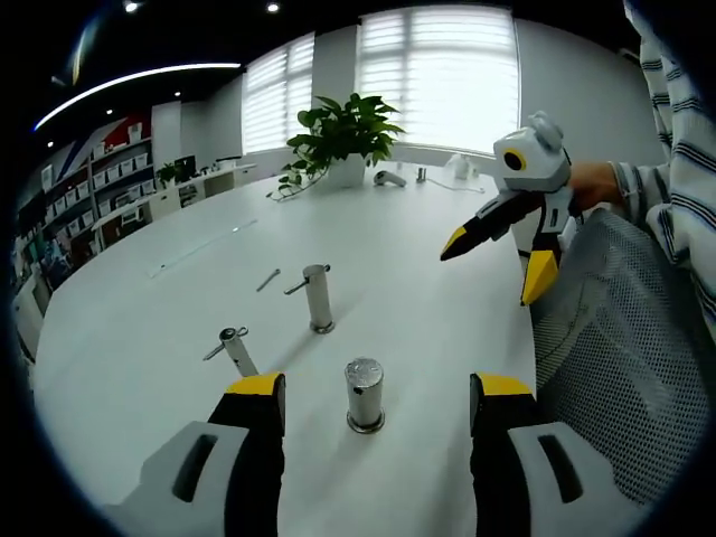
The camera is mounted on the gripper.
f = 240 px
1. Could you tell me how far apart the spot at (209, 143) and the spot at (292, 116) really are?
A. 257.1 centimeters
B. 140.1 centimeters
A
2. Depth of the spot at (380, 87) from the viewer?
A. 200.7 centimeters
B. 103.2 centimeters
A
3. Tell me the distance from the camera to the spot at (479, 368).
A. 18.3 centimeters
B. 6.0 centimeters
C. 10.5 centimeters
A
4. From where the camera is, is the spot at (292, 116) the more distant one compared to the spot at (209, 143)?
A. No
B. Yes
A
5. Estimate the camera's range to the spot at (488, 272).
A. 32.6 centimeters
B. 22.8 centimeters
A
6. Please report the distance between the lens and the spot at (406, 313).
A. 24.8 centimeters
B. 48.7 centimeters
C. 95.3 centimeters
D. 12.7 centimeters
A
7. distance camera the spot at (473, 355)
A. 30.0 centimeters
B. 19.7 centimeters
B
